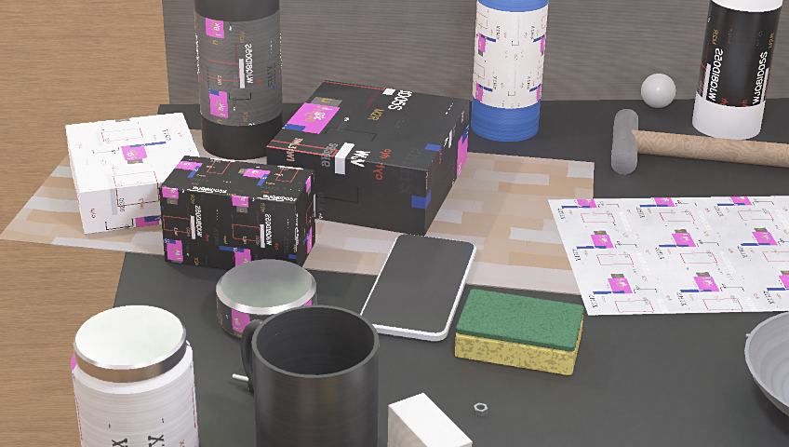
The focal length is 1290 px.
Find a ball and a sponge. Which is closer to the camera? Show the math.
Ball: pixel (658, 90), depth: about 148.1 cm
Sponge: pixel (519, 331), depth: about 104.5 cm
Comparison: 104.5 < 148.1
Closer: sponge
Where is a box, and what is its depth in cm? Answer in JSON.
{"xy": [376, 154], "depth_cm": 122.5}
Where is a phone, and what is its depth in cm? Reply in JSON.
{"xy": [420, 287], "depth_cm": 114.0}
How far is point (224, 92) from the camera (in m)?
1.33
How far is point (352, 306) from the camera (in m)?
1.13
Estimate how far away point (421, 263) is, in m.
1.18
